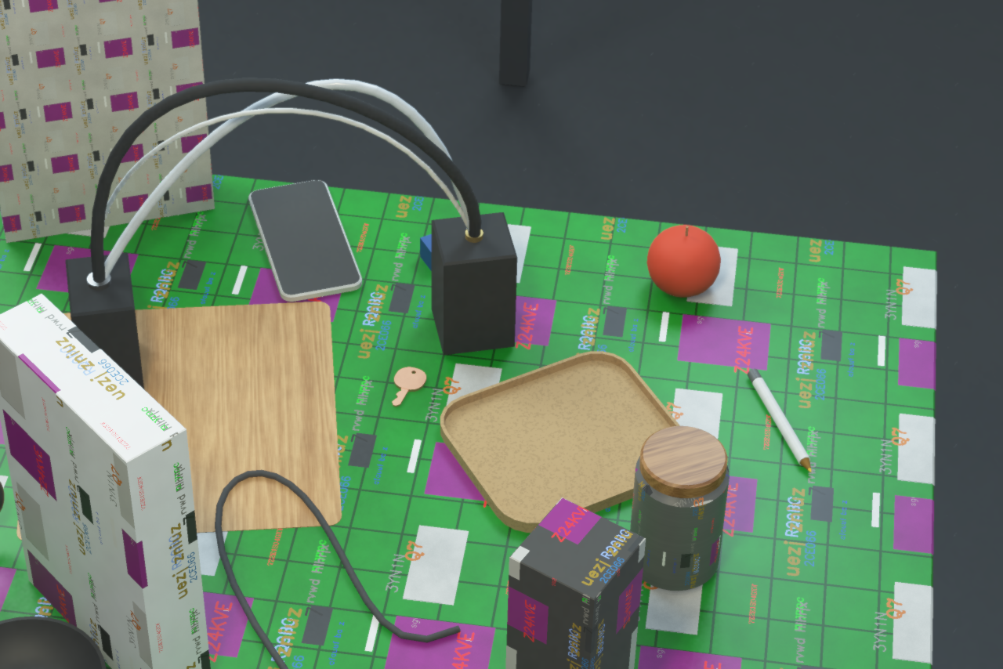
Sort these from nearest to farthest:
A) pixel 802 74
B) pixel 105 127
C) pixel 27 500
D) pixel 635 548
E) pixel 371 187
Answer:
pixel 635 548 < pixel 27 500 < pixel 105 127 < pixel 371 187 < pixel 802 74

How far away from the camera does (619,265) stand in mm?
2219

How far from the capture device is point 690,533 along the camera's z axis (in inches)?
73.79

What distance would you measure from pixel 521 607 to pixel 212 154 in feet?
6.299

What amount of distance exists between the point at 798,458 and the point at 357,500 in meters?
0.378

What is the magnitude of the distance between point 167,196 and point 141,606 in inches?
23.72

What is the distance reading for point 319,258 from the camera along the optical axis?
86.84 inches

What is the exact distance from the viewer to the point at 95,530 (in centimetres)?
174.1

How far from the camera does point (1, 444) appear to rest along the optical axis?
80.08 inches

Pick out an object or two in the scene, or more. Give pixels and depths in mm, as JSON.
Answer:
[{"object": "pen", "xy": [780, 418], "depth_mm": 2061}]

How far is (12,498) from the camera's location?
1989mm

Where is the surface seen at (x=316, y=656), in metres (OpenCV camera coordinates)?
(-0.146, 0.254, 1.872)

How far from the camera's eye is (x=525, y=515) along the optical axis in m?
1.982

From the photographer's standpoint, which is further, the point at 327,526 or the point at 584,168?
the point at 584,168

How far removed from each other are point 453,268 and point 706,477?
0.332 m

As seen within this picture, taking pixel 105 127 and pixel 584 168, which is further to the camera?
pixel 584 168

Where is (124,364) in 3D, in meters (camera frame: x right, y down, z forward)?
(-0.325, 0.026, 2.047)

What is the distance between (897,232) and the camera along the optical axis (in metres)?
3.414
